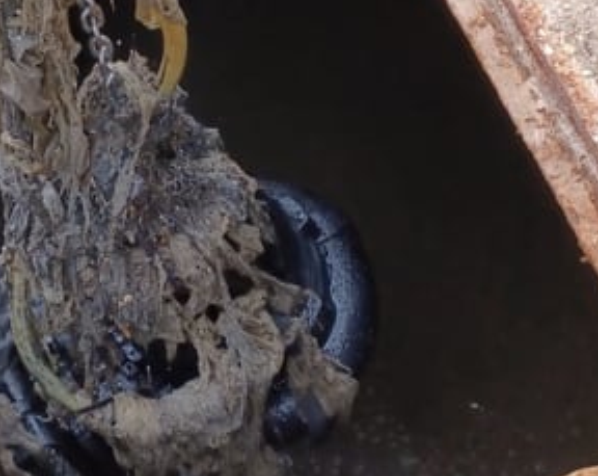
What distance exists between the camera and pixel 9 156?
2069 millimetres

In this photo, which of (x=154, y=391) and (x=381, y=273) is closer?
(x=154, y=391)

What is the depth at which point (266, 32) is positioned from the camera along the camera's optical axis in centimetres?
385

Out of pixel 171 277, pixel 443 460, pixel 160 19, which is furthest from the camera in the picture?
pixel 443 460

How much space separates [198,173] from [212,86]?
146 centimetres

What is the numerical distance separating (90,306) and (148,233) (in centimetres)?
21

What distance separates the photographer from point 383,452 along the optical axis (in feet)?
10.8

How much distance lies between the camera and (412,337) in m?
3.49

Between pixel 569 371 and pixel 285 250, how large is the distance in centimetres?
98

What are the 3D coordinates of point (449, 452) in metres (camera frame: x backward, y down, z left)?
(-3.32, 0.56, -0.40)

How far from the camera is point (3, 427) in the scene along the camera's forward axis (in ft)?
8.67

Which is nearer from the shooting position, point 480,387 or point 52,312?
point 52,312

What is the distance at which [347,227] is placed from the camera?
301 cm

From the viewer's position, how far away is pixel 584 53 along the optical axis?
87.0 inches

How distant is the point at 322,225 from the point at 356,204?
0.73 m

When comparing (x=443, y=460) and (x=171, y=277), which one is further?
(x=443, y=460)

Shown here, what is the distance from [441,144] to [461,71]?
23cm

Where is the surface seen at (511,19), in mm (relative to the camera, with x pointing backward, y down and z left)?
(-2252, -399, -388)

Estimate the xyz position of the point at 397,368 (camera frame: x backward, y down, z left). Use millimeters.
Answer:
(-3437, 359, -270)

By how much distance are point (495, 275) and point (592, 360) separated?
1.19 ft

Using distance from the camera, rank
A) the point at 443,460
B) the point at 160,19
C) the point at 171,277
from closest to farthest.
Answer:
the point at 160,19
the point at 171,277
the point at 443,460

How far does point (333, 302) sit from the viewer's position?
2863 mm

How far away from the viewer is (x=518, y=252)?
3.60m
